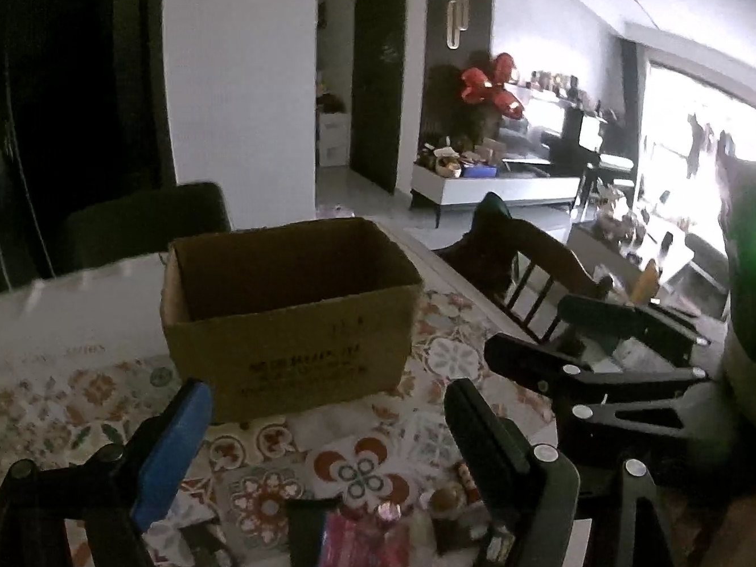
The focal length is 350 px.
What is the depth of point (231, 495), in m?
0.281
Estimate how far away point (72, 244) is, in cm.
58.3
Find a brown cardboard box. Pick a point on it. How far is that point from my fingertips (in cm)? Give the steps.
Where the fingertips would meet: pixel (326, 381), depth ≈ 13.1 cm
Brown cardboard box: pixel (295, 317), depth ≈ 28.1 cm
Ahead = object depth - fingertip depth = 28.1 - 13.1 = 15.0 cm
Right of the fingertips ≈ -2.5 cm
Down from the fingertips ≈ -1.3 cm
Distance = √(ahead² + right² + down²) = √(15.0² + (-2.5)² + (-1.3)²) = 15.3 cm
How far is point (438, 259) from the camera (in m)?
0.627
